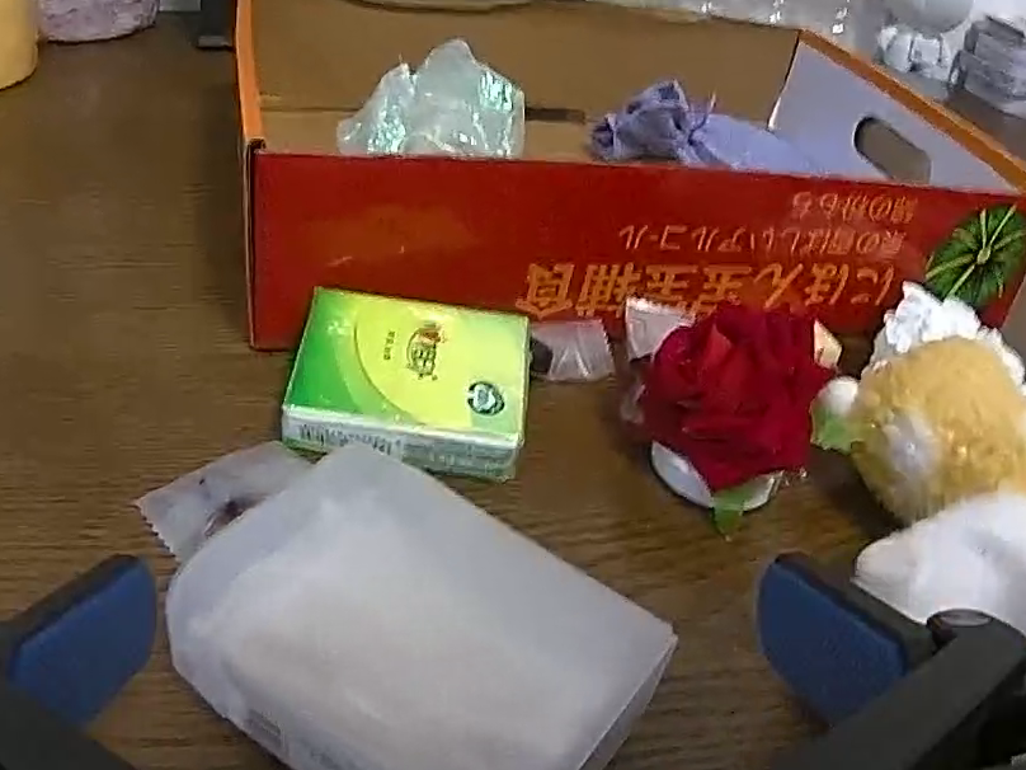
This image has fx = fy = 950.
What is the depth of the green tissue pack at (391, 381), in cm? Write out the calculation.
Actual span ≈ 6.6 cm
Edges: (291, 367), (526, 401)
Apparent span = √((526 − 291)² + (401 − 367)²) = 237 px
Depth = focal length × actual span ÷ apparent span = 950 × 6.6 ÷ 237 = 26.5 cm
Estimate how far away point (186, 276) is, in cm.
33.5
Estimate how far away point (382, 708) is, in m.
0.16
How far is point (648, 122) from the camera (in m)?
0.44
